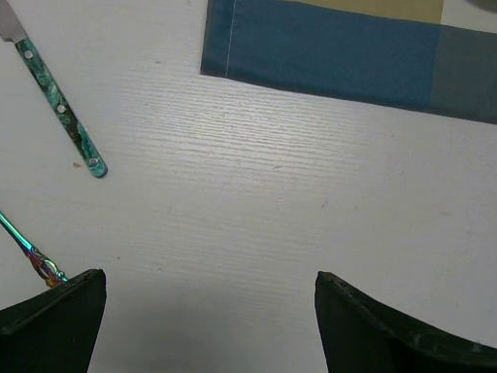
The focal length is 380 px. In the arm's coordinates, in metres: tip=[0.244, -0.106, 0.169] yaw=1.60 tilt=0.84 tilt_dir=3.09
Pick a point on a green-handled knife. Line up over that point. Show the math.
Green-handled knife: pixel (3, 18)
Where the gripper would land: (199, 248)
Error right in the picture ≈ -0.149 m
Error up in the picture ≈ 0.175 m
Picture right, in the arm's axes = (cos(yaw), sin(yaw)) = (cos(1.60), sin(1.60)) = (-0.029, 1.000)
Picture up, in the arm's axes = (-sin(yaw), cos(yaw)) = (-1.000, -0.029)
Move = error right · picture right + error up · picture up = -0.149 · (-0.029, 1.000) + 0.175 · (-1.000, -0.029) = (-0.171, -0.154) m
New position = tip + move = (0.244, -0.106) + (-0.171, -0.154) = (0.073, -0.260) m
Distance to move = √((-0.171)² + (-0.154)²) = 0.230 m
Already lined up (within 0.02 m)? 0.230 ≥ 0.02, so no
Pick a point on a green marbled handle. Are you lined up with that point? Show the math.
Green marbled handle: pixel (27, 50)
Where the gripper would land: (199, 248)
Error right in the picture ≈ -0.131 m
Error up in the picture ≈ 0.151 m
Picture right, in the arm's axes = (cos(yaw), sin(yaw)) = (cos(1.60), sin(1.60)) = (-0.029, 1.000)
Picture up, in the arm's axes = (-sin(yaw), cos(yaw)) = (-1.000, -0.029)
Move = error right · picture right + error up · picture up = -0.131 · (-0.029, 1.000) + 0.151 · (-1.000, -0.029) = (-0.147, -0.135) m
New position = tip + move = (0.244, -0.106) + (-0.147, -0.135) = (0.097, -0.241) m
Distance to move = √((-0.147)² + (-0.135)²) = 0.200 m
Lined up (within 0.02 m)? 0.200 ≥ 0.02, so no
